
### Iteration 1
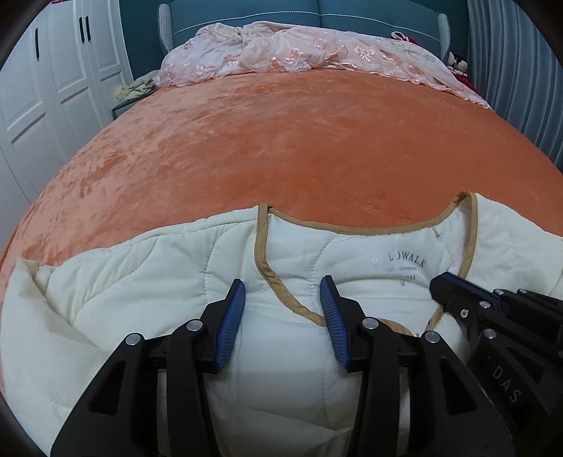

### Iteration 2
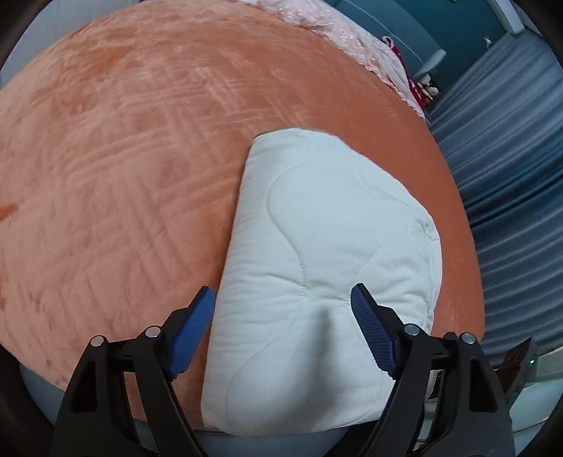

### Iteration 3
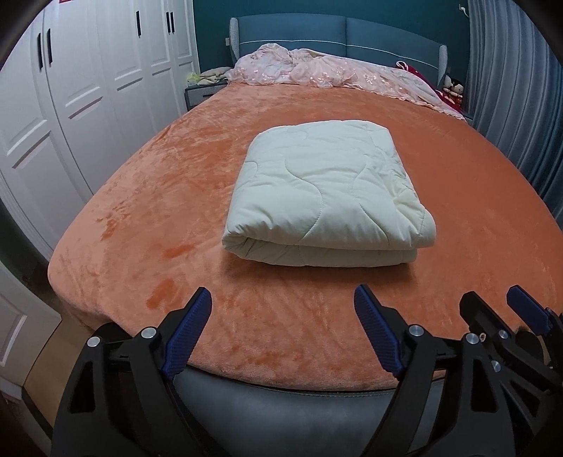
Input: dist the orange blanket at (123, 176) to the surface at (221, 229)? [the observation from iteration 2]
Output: 12.6 centimetres
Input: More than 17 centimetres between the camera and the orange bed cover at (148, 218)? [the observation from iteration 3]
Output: Yes
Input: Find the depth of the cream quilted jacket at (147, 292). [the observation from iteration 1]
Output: 10.4 centimetres
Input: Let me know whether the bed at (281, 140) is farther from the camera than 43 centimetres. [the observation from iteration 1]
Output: No
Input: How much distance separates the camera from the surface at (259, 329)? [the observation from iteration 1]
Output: 9.9 centimetres
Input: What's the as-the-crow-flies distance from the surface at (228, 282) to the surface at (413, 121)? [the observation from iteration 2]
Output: 120.2 centimetres
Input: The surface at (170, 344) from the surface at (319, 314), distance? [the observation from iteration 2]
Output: 9.9 centimetres
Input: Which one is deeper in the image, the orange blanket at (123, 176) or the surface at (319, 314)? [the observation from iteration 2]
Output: The orange blanket at (123, 176)
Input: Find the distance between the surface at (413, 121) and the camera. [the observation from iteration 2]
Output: 88.4 centimetres
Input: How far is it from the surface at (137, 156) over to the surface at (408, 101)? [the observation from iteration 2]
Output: 151.6 centimetres
